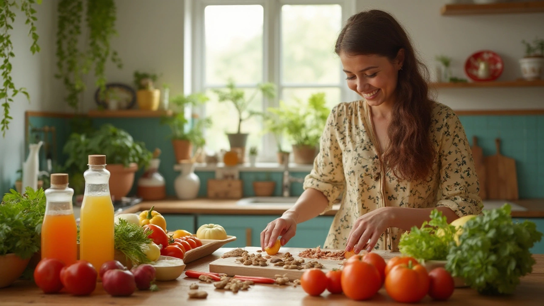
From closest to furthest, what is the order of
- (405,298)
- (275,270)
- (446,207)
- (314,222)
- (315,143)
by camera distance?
(405,298), (275,270), (446,207), (314,222), (315,143)

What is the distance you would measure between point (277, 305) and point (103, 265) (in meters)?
0.45

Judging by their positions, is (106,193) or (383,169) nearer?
(106,193)

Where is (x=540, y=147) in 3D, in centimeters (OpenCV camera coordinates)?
(189, -4, 375)

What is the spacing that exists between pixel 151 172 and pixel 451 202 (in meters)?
2.50

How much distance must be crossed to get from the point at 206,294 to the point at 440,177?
3.43 feet

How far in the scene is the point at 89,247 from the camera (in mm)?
1385

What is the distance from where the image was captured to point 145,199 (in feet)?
12.4

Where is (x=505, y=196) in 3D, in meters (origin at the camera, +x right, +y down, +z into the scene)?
(1.62, 0.30, 3.70)

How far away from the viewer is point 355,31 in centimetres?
185

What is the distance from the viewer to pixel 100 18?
152 inches

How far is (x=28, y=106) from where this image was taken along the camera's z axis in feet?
11.3

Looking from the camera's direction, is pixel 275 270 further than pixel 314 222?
No

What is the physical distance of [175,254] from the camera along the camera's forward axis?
1.57 m

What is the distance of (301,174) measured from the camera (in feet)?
12.9

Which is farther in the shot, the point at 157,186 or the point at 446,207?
the point at 157,186

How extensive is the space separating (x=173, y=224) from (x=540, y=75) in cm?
266

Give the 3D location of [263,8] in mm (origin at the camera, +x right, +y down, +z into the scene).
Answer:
(-69, -1140, 4207)

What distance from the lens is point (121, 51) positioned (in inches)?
159

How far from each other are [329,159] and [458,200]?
56cm

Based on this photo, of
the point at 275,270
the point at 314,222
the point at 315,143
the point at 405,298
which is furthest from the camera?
the point at 315,143

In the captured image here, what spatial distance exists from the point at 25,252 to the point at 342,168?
123 cm

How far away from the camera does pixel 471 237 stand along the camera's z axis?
1.22 m
